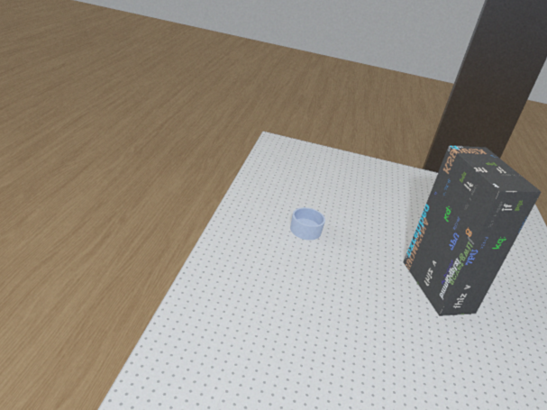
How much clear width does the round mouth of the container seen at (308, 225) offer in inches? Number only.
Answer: 1.9
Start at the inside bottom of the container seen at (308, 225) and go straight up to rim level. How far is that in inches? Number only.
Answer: 0.8
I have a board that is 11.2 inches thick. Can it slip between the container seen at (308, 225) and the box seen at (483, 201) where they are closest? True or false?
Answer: false
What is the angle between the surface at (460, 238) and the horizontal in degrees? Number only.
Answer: 90
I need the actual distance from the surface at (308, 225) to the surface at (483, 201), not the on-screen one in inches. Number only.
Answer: 10.4
